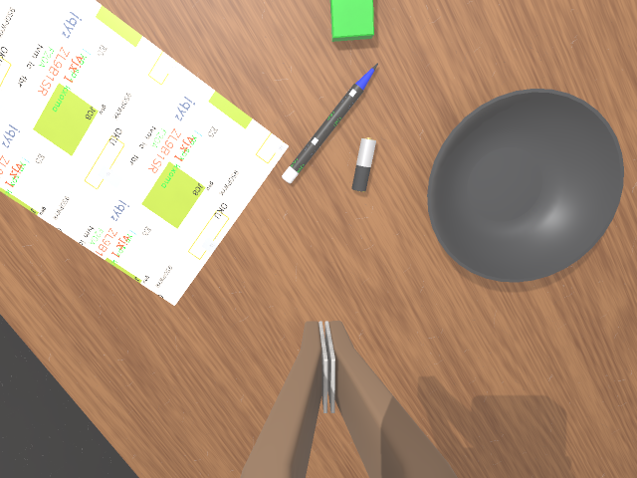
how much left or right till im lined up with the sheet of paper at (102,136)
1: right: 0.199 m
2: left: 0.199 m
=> 2: left: 0.199 m
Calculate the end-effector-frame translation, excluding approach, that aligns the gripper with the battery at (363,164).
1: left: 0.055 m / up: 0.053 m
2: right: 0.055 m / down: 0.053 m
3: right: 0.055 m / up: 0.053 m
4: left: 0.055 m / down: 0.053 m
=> 3: right: 0.055 m / up: 0.053 m
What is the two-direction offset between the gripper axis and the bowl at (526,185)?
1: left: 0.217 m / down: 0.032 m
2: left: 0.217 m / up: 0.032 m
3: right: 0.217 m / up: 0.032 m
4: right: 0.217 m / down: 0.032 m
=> 3: right: 0.217 m / up: 0.032 m
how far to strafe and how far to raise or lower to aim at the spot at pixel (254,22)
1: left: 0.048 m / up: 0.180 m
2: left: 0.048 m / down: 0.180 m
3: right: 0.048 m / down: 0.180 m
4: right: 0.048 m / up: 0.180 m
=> 1: left: 0.048 m / up: 0.180 m
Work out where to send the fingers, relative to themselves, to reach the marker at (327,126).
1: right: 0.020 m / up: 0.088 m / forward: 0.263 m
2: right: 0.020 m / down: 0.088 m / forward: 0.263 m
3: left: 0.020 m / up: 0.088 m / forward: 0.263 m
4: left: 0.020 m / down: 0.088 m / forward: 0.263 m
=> 1: right: 0.020 m / up: 0.088 m / forward: 0.263 m
